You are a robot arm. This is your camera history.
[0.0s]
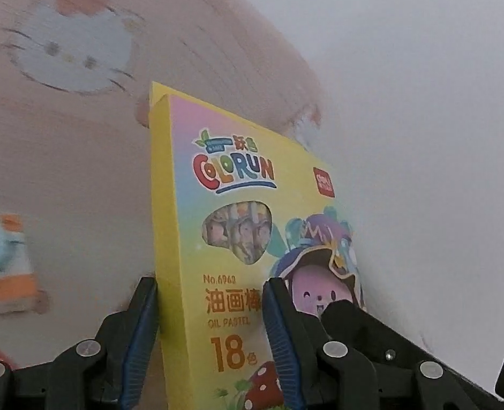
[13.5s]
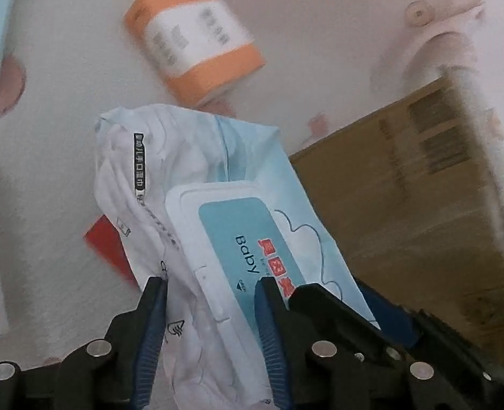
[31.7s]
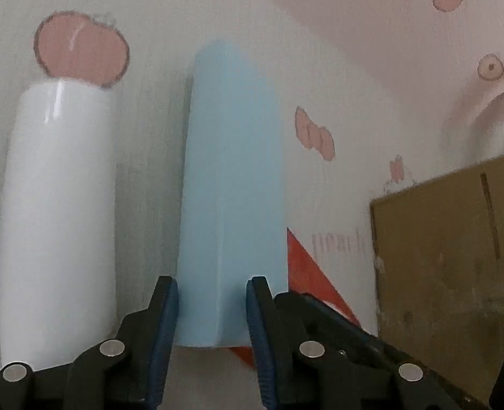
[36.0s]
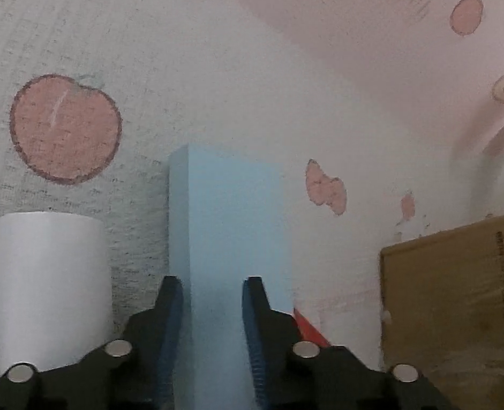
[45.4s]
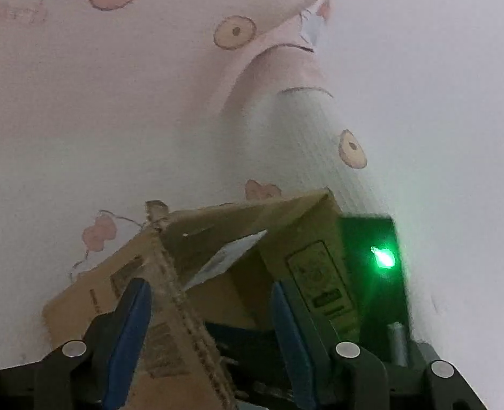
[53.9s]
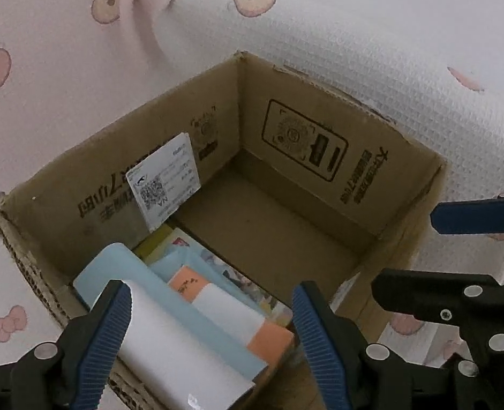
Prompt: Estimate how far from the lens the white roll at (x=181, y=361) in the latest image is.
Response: 165 mm, roughly.

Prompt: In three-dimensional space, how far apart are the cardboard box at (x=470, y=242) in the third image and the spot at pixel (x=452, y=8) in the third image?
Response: Around 360 mm.

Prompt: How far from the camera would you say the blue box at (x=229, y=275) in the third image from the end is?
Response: Roughly 140 mm.

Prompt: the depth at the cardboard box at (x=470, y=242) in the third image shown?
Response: Around 228 mm.

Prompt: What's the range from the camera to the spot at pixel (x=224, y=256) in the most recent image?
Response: Maybe 399 mm.

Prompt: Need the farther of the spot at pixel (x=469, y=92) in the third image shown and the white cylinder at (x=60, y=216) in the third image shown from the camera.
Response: The spot at pixel (x=469, y=92) in the third image shown is more distant.

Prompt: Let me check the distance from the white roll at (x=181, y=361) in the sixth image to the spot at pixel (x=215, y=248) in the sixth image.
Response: Best guess: 242 mm.

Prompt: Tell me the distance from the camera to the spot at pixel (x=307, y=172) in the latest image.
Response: Its depth is about 383 mm.

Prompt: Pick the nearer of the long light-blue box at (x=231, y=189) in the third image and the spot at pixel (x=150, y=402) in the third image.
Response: The spot at pixel (x=150, y=402) in the third image is nearer the lens.

